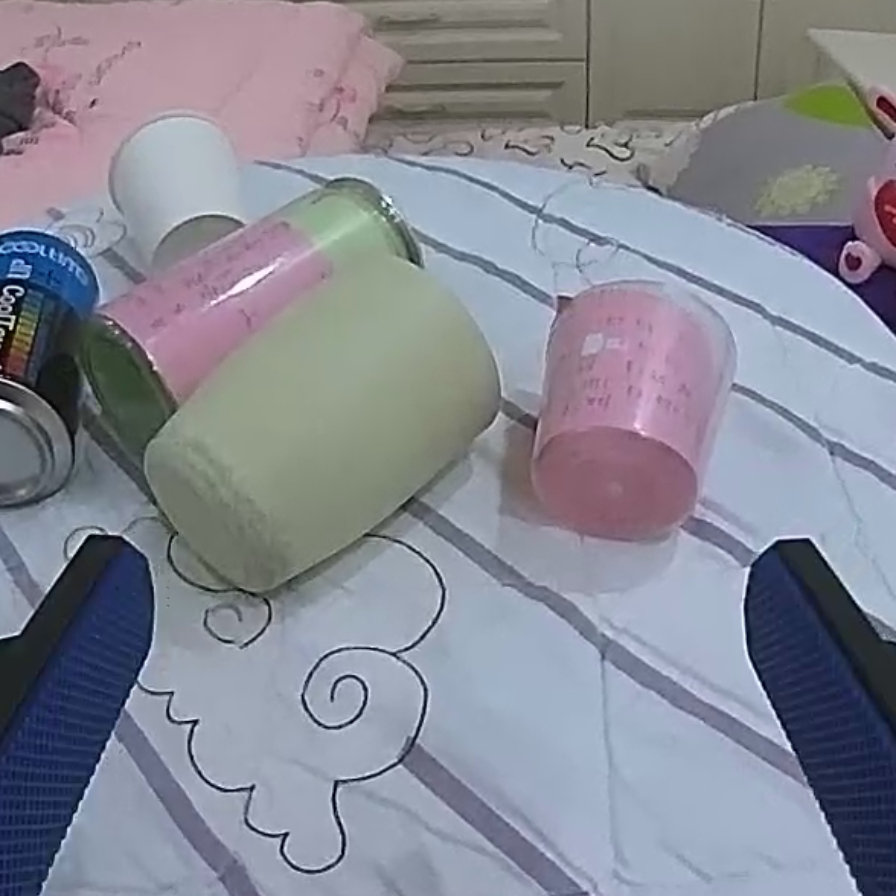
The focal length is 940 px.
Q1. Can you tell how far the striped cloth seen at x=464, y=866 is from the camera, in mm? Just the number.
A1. 207

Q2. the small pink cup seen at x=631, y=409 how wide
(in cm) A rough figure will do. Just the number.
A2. 6

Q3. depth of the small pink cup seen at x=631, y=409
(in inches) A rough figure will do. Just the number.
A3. 11

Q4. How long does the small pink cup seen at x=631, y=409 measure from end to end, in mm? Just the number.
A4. 88

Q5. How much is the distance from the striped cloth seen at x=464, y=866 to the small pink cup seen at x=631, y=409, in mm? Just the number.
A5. 144

